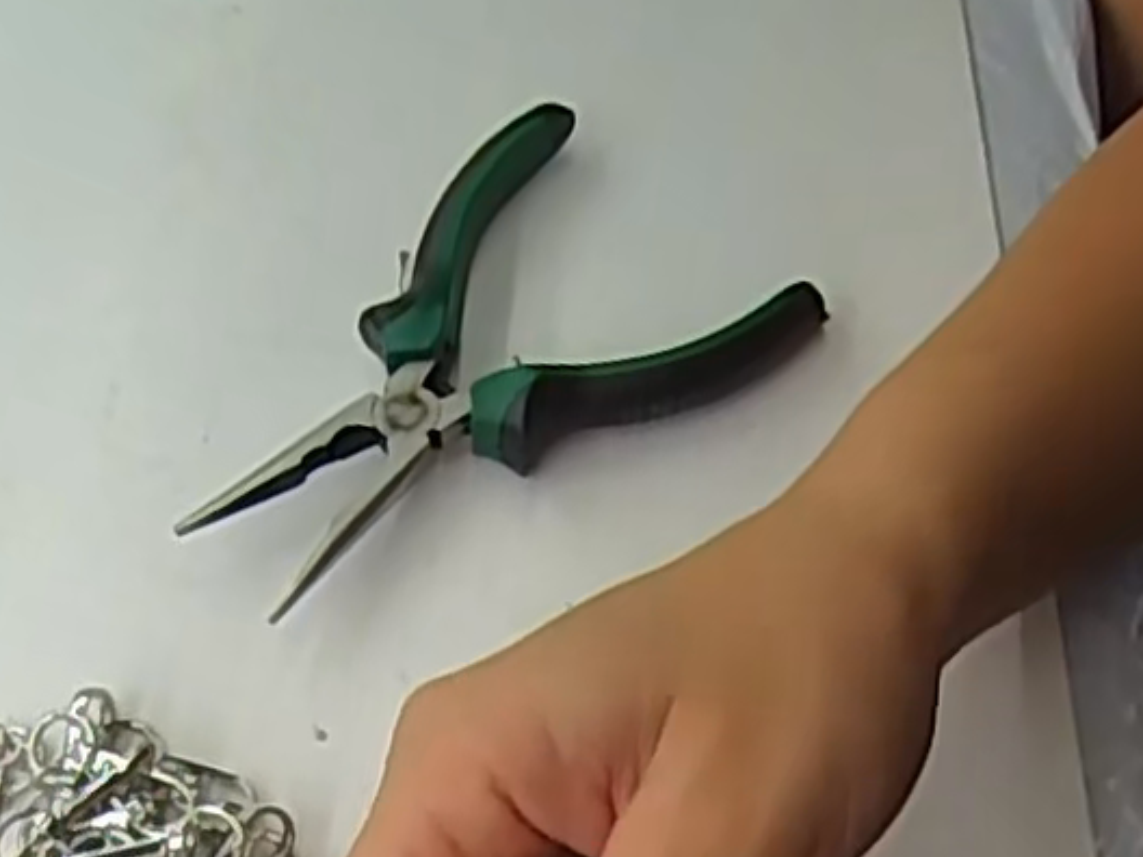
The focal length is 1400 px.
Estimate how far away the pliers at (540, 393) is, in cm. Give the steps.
Edge pixels: (566, 104), (174, 534)
Real size parallel to the image plane ≈ 14.1 cm
Apparent size = √((566 − 174)² + (534 − 104)²) = 582 px
Distance = focal length × real size ÷ apparent size = 1400 × 14.1 ÷ 582 = 33.9 cm
